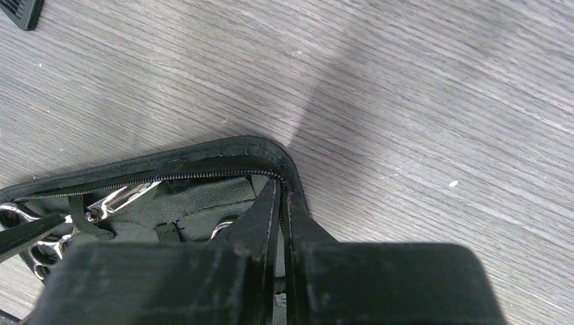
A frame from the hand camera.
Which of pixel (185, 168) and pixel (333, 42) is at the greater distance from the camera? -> Pixel (185, 168)
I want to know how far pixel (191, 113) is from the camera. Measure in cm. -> 14.9 cm
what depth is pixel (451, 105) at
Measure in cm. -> 12.3 cm
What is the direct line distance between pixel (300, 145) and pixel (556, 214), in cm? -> 12.1 cm
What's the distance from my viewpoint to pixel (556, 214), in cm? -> 13.2 cm
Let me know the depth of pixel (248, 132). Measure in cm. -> 14.7 cm
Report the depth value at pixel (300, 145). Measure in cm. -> 14.4 cm
